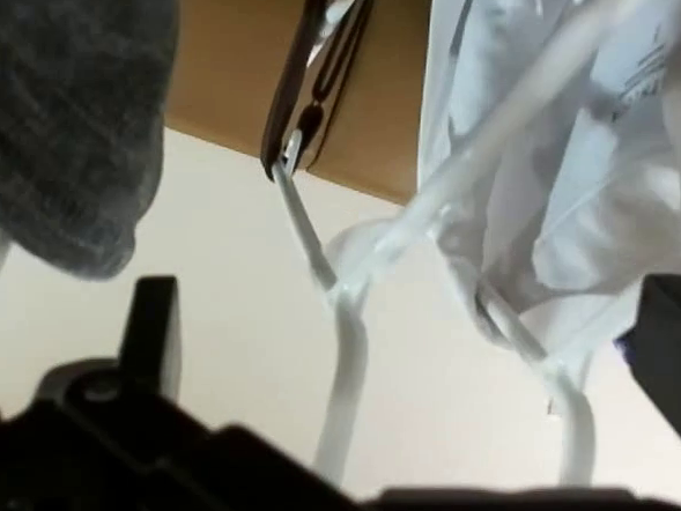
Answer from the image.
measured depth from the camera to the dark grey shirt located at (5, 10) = 15 centimeters.
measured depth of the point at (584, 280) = 24 centimeters.
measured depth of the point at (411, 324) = 209 centimeters.
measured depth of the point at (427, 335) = 210 centimeters.
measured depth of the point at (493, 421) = 212 centimeters.
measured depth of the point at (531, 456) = 214 centimeters.
